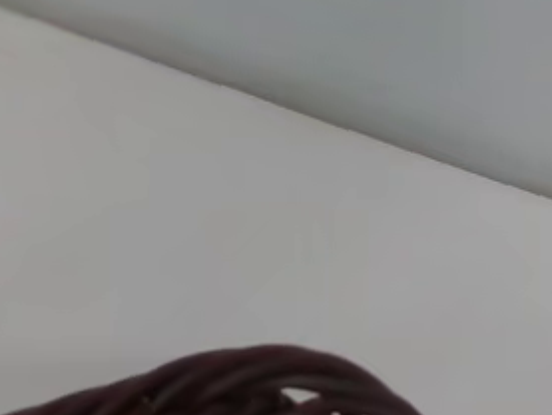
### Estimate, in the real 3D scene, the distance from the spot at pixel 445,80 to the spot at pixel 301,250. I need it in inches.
2.6 in

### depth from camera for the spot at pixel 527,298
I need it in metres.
0.344 m

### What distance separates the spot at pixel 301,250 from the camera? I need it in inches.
13.8 in

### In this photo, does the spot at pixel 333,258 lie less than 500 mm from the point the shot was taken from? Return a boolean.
True

